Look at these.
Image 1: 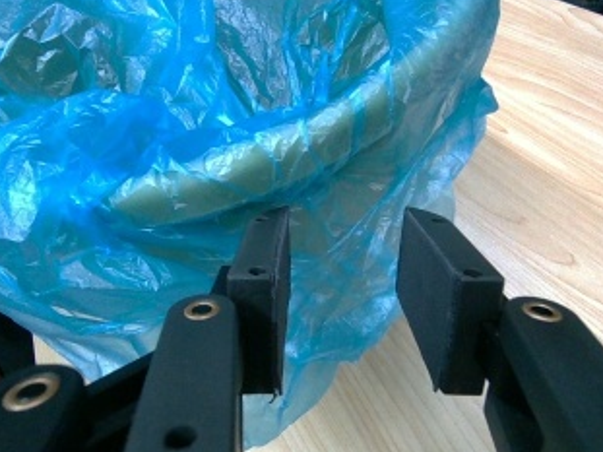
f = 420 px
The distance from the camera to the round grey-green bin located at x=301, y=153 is 9.1cm.
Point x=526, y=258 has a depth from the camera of 27.8cm.
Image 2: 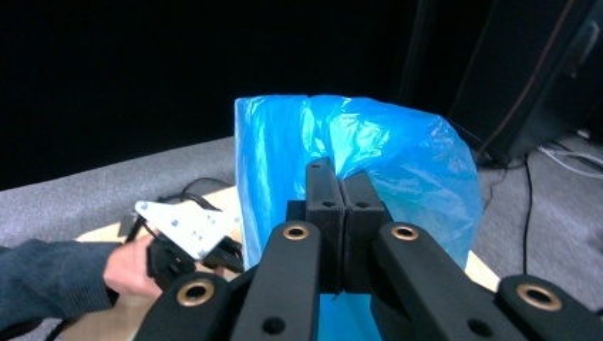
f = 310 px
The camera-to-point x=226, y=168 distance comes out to 136.7cm.
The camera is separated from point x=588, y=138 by 173.5cm.
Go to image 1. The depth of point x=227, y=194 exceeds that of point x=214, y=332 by 2.9cm.
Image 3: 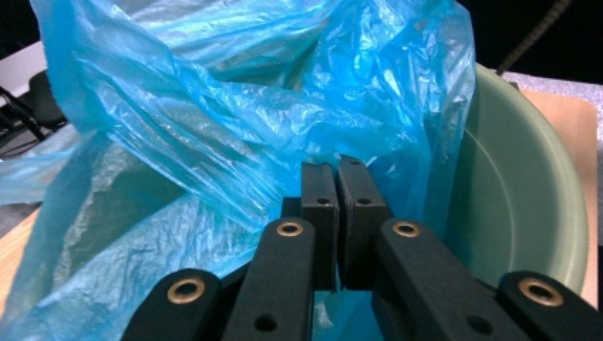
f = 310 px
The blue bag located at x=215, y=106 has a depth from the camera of 16.2cm.
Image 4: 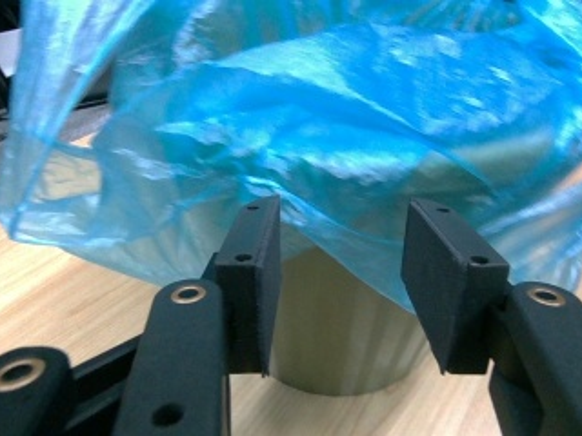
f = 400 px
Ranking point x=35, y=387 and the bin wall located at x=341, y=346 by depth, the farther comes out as the bin wall located at x=341, y=346.
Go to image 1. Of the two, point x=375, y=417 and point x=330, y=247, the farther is point x=375, y=417.
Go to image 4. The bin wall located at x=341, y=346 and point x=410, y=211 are 12.8cm apart.
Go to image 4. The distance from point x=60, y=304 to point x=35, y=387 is 31.2cm.
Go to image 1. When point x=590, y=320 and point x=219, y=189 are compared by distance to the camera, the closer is point x=219, y=189.
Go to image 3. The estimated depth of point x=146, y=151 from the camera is 16.4cm.
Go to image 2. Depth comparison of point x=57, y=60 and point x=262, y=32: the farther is point x=262, y=32.
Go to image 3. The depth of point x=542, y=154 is 12.0cm.
